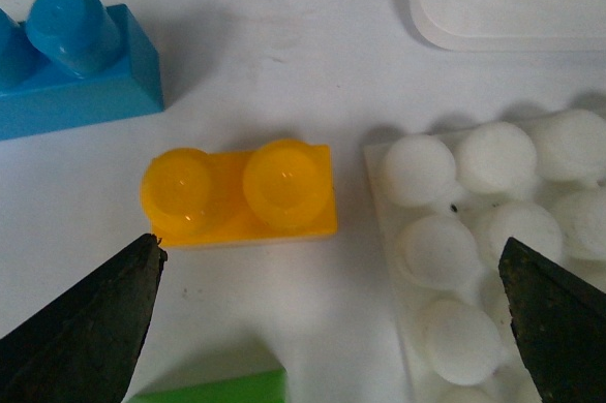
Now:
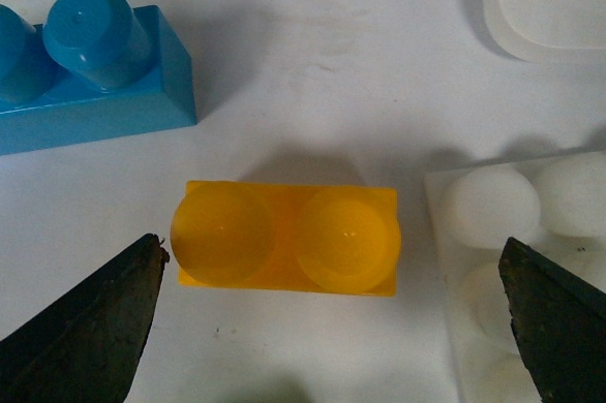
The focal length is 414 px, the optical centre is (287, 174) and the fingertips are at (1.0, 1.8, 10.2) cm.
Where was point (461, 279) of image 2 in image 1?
[396, 235]
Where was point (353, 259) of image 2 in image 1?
[291, 195]
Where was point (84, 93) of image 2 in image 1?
[62, 79]
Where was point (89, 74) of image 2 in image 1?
[66, 61]
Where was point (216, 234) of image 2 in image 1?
[177, 188]
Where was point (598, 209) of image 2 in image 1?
[502, 167]
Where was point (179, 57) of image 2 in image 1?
[146, 49]
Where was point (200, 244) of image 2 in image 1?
[163, 198]
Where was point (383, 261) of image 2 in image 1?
[317, 196]
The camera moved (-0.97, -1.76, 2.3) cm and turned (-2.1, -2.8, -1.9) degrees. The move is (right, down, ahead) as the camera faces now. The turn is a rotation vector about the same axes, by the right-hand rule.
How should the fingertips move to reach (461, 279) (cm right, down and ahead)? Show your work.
Match in image 1: (396, 235)
Lens distortion: small
Corrected for the turn = (396, 235) rotated by (2.1, 2.8, 1.9) degrees = (415, 224)
Parallax in y = 224 - 279 = -55 px
Pixels from centre = 224 - 174 = 50 px
Depth = (focal length * move down - pixels from centre * move ahead) / parallax = (414 * (-1.76) - 50 * 2.3) / (-55) = (-728.64 - 115) / (-55) = -843.64 / (-55) = 15.3 cm
Right of the camera = (x - centre x) * depth / focal length = (461 - 287) * 15.3 / 414 = 6.4 cm
Down from the camera = (y - centre y) * depth / focal length = (279 - 174) * 15.3 / 414 = 3.9 cm
From the fingertips = (right, down, depth) - fingertips = (6.4, 3.9, 15.3) - (1.0, 1.8, 10.2) = (5.4, 2.1, 5.1) cm
Between the fingers? no
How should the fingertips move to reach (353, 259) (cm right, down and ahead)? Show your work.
Match in image 1: (291, 195)
Lens distortion: small
Corrected for the turn = (291, 195) rotated by (2.1, 2.8, 1.9) degrees = (311, 180)
Parallax in y = 180 - 259 = -79 px
Pixels from centre = 180 - 174 = 6 px
Depth = (focal length * move down - pixels from centre * move ahead) / parallax = (414 * (-1.76) - 6 * 2.3) / (-79) = (-728.64 - 13.8) / (-79) = -742.44 / (-79) = 9.4 cm
Right of the camera = (x - centre x) * depth / focal length = (353 - 287) * 9.4 / 414 = 1.5 cm
Down from the camera = (y - centre y) * depth / focal length = (259 - 174) * 9.4 / 414 = 1.9 cm
From the fingertips = (right, down, depth) - fingertips = (1.5, 1.9, 9.4) - (1.0, 1.8, 10.2) = (0.5, 0.1, -0.8) cm
Between the fingers? yes
